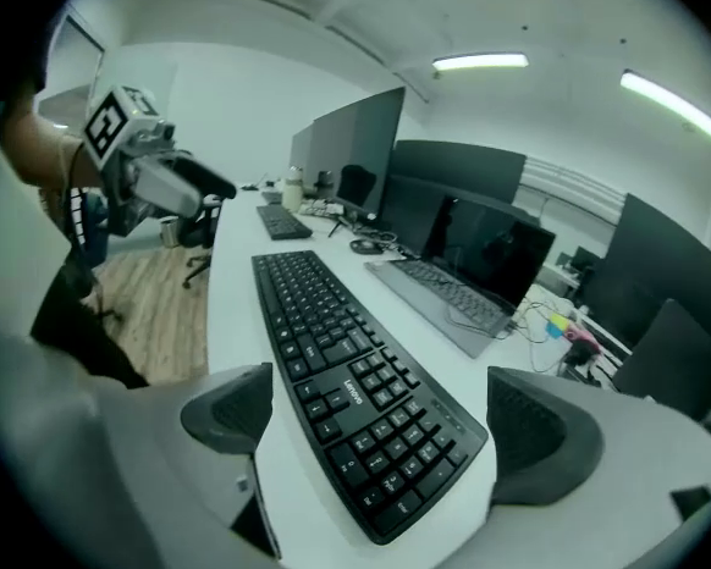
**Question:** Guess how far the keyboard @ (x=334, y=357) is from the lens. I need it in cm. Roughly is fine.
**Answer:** 19

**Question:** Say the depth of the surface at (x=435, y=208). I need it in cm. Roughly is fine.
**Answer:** 52

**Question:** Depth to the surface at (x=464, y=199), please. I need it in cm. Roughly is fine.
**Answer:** 42

